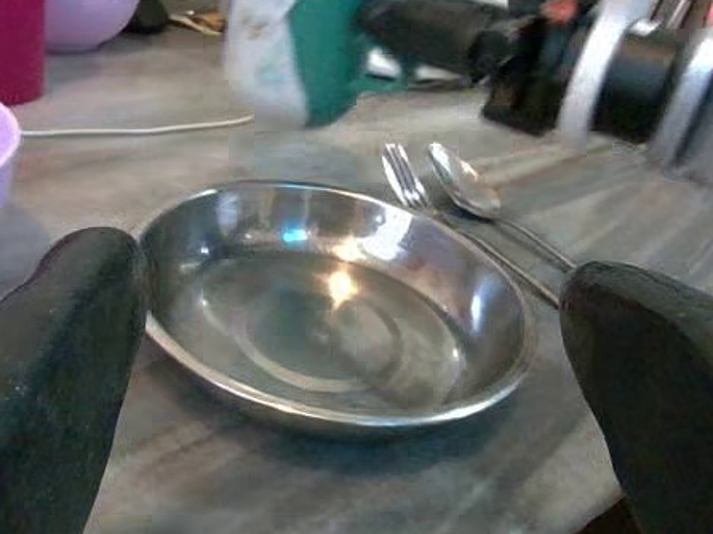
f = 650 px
> distance the spot at x=378, y=398 and the spot at x=432, y=381
[cm] Just the number.
2.5
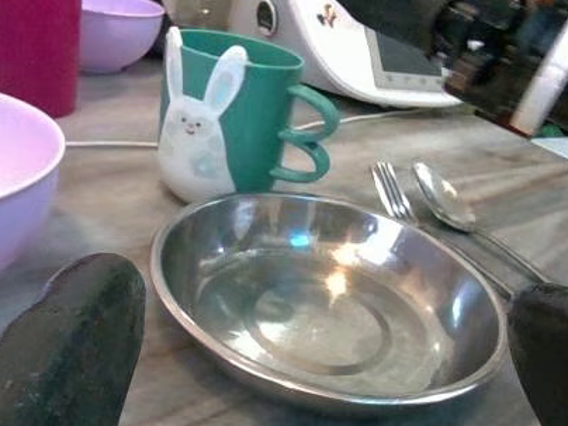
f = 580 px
> distance the spot at x=243, y=0 and the spot at x=266, y=399
[cm] Just the number.
55.9
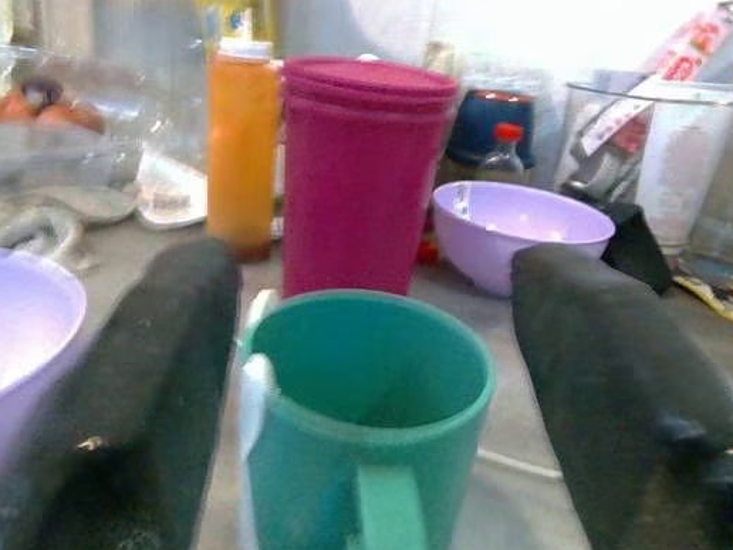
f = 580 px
> distance the spot at x=289, y=243 and the spot at x=294, y=542
[cm] Just the number.
21.2
